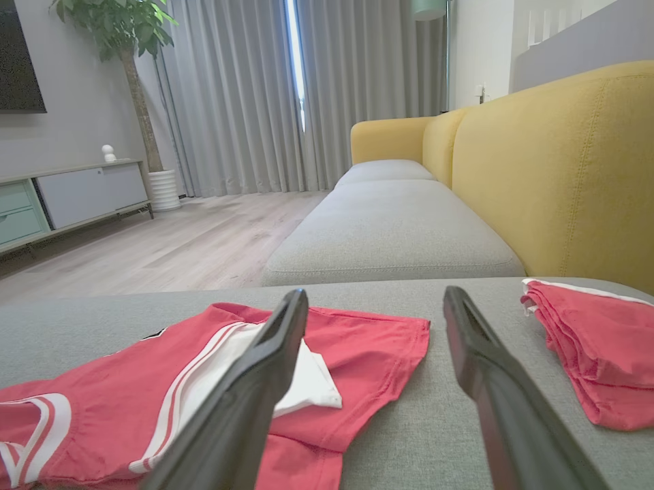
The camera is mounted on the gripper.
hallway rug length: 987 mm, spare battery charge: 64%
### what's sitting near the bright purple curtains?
the curtains are actually grey, and there's a tall plant in a white pot near them.

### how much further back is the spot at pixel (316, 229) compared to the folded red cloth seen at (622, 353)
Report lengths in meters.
0.625

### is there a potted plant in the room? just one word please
yes

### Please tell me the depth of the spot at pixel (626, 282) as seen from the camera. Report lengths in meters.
0.519

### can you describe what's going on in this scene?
a gripper is reaching over a grey sofa seat with red and white fabric items lying on it. the sofa has a yellow back, and behind it there's a room with a wood-look floor, a low cabinet, a tall plant in a pot and long grey curtains.

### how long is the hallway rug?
the hallway rug is 987 mm long.

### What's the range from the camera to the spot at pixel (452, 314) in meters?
0.092

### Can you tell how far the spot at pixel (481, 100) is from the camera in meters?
2.080

